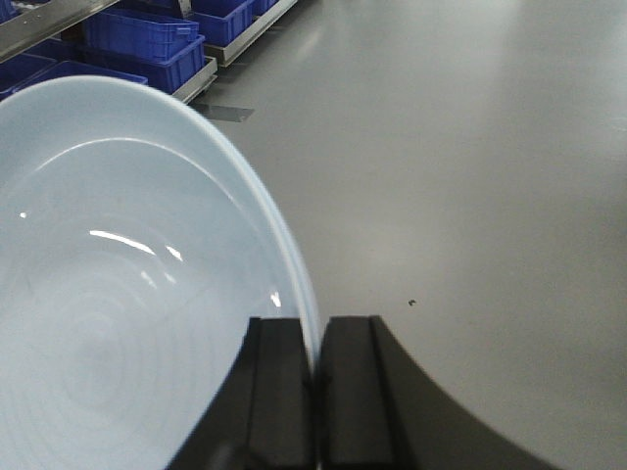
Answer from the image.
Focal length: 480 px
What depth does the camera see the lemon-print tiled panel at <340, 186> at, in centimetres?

no lemon-print tiled panel in this image

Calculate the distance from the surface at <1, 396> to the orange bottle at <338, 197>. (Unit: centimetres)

can't see any orange bottle

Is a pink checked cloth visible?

no

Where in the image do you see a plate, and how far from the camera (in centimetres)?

<119, 275>, 16.6 cm

